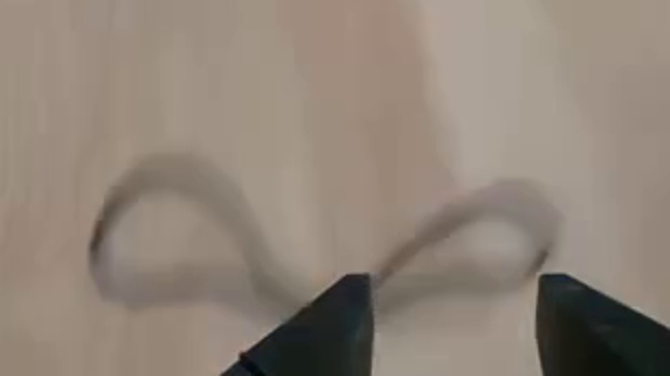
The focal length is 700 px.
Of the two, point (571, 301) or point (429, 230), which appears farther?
point (429, 230)

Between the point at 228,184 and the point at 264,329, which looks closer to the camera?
the point at 264,329

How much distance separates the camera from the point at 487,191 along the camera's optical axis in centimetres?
21.8

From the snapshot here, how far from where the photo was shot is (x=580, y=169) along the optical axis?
222mm

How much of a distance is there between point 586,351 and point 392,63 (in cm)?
16.9

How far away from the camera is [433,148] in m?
0.226

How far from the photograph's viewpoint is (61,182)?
22.1 centimetres

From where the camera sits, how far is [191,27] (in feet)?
0.812

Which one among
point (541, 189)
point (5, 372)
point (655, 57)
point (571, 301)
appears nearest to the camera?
point (571, 301)

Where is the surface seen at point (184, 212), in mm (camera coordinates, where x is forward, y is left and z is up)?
(216, 45, -7)

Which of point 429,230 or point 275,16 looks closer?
point 429,230

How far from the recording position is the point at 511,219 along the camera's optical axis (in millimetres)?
214

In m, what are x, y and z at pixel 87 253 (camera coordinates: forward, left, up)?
(0.211, 0.072, -0.019)

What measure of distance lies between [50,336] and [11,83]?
89 millimetres

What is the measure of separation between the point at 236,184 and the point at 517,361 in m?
0.099

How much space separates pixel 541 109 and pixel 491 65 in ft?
0.077

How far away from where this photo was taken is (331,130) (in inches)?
9.00

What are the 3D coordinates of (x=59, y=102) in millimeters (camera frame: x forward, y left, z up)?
(234, 89, 28)

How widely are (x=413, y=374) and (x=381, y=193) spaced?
5.7cm

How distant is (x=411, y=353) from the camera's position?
197mm

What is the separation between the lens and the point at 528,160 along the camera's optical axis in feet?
0.733

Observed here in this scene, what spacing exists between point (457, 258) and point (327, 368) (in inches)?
5.55

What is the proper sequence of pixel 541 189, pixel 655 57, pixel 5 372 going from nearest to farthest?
1. pixel 5 372
2. pixel 541 189
3. pixel 655 57
